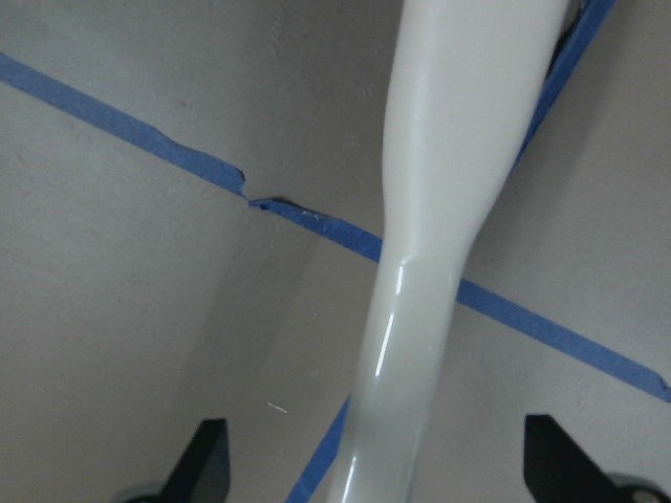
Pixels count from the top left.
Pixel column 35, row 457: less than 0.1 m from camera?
No

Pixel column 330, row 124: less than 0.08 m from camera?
No

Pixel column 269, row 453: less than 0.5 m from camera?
Yes

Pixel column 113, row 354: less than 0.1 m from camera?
No

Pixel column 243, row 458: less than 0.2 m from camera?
No

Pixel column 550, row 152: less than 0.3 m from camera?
Yes

